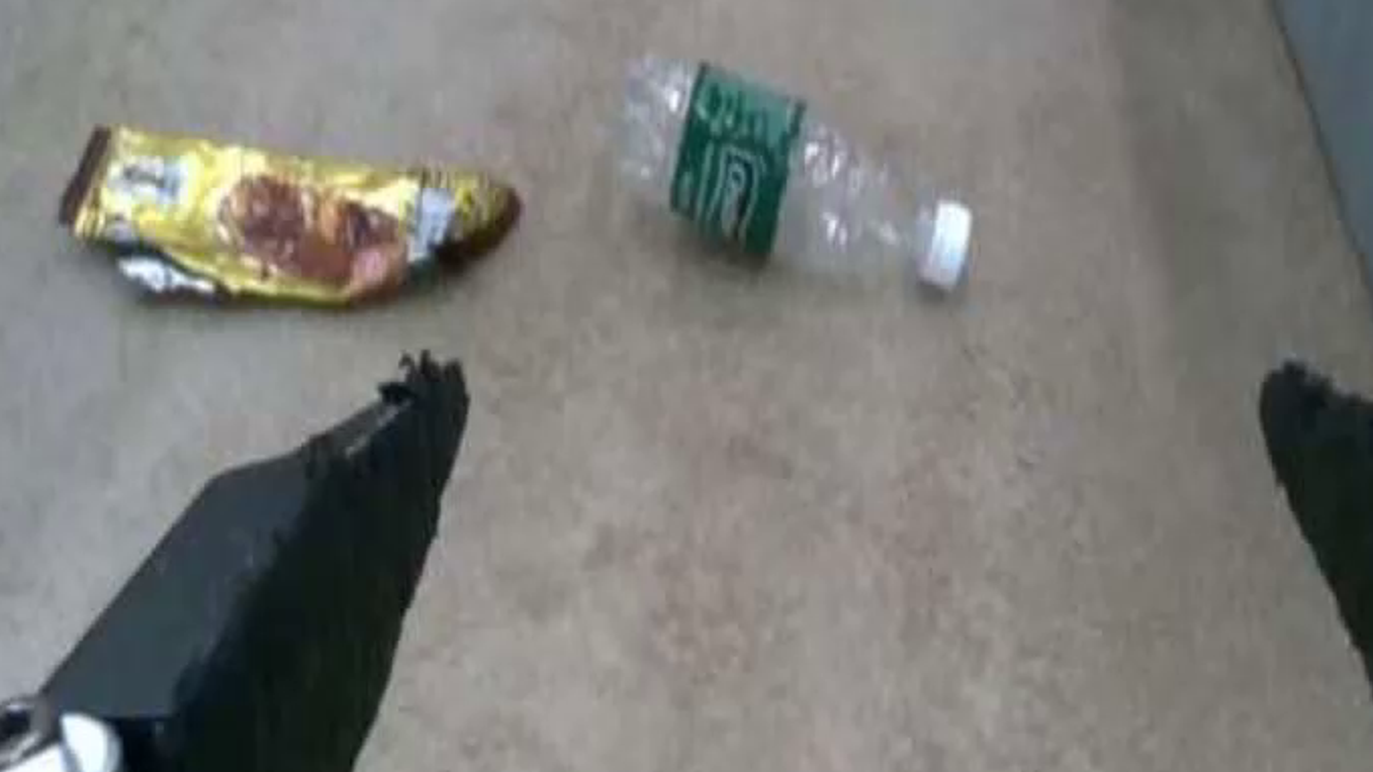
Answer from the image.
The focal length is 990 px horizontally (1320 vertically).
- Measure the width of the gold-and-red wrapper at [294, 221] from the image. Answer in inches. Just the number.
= 3
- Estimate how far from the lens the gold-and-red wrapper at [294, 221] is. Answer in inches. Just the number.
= 19
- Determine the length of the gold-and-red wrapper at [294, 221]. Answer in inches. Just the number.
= 7
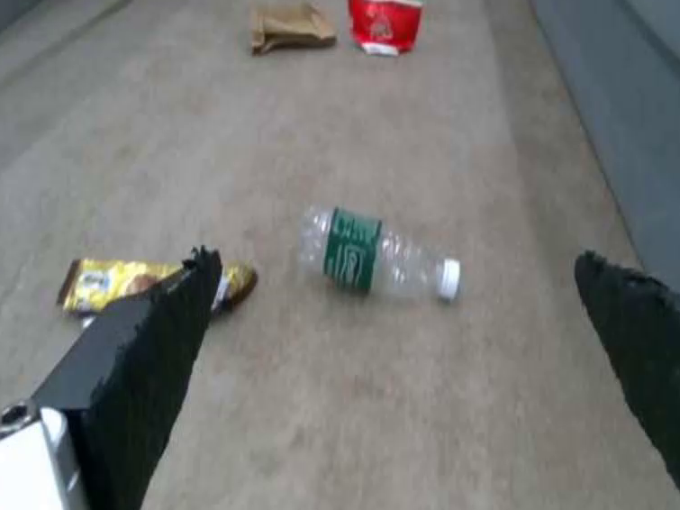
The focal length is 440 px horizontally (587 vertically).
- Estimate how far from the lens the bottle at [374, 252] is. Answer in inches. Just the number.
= 18
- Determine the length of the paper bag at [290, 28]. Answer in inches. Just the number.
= 7
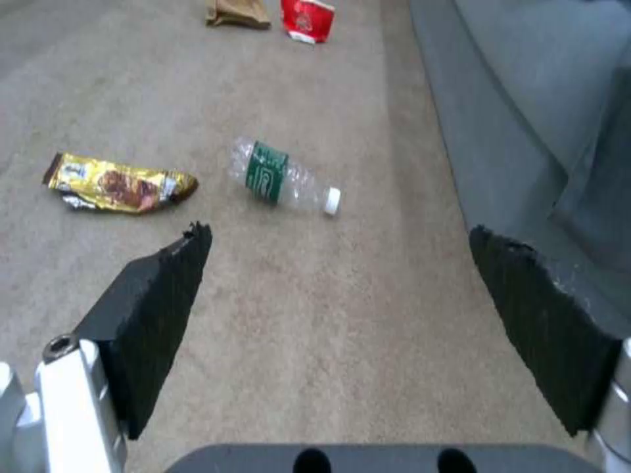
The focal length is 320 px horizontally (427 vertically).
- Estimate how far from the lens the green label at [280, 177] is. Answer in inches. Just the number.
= 19
